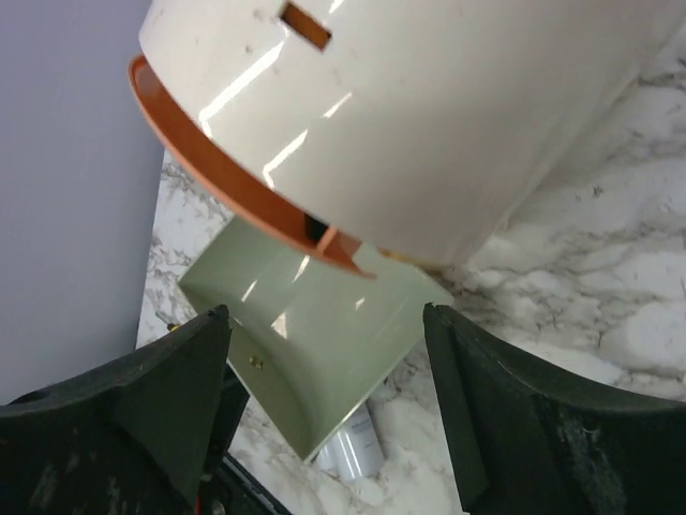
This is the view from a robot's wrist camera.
Please tell me the depth of the point at <448, 30> as seen from the camera. Reply in plain English.
That's 5.1 inches.

Is the camera closer to the point at <65, 41> than to the point at <546, 352>?
no

Distance from camera: which is greater, the point at <297, 278> or the point at <623, 199>? Reply in plain English.
Probably the point at <297, 278>.

How much distance separates the camera from the point at <477, 134>? Reply in plain English.
Its depth is about 5.9 inches.

From the camera, how far is the point at <197, 209>? Reply in plain English.
Somewhere near 24.9 inches.

how far away is the point at <477, 134> from the point at <623, 199>
Reply in plain English.
~7.8 inches

